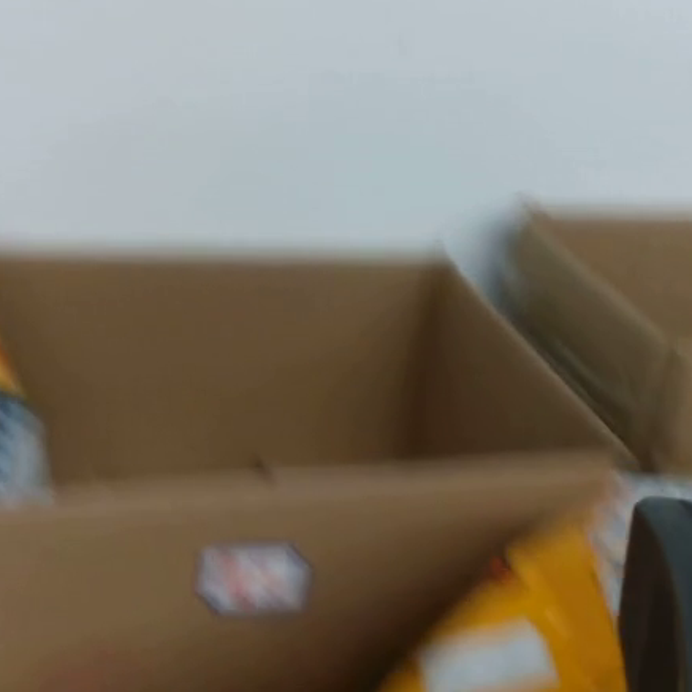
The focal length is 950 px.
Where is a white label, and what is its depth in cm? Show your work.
Pixel: (244, 580)
Edges: (198, 578), (309, 578)
Span in pixels = 309 - 198 = 111 px
True span ≈ 4.2 cm
Distance = focal length × true span / span in pixels = 950 × 4.2 / 111 = 35.9 cm
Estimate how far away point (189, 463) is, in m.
0.563
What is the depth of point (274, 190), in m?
0.521
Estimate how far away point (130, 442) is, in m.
0.547
